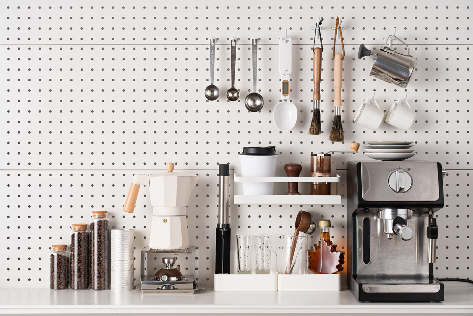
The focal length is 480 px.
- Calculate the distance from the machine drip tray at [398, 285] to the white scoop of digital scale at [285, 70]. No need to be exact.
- roughly 53 cm
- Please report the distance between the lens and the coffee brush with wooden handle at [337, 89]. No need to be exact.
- roughly 110 cm
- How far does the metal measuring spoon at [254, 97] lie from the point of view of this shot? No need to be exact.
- roughly 111 cm
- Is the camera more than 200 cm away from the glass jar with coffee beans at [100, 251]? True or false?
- false
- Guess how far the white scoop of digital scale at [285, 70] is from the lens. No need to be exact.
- roughly 110 cm
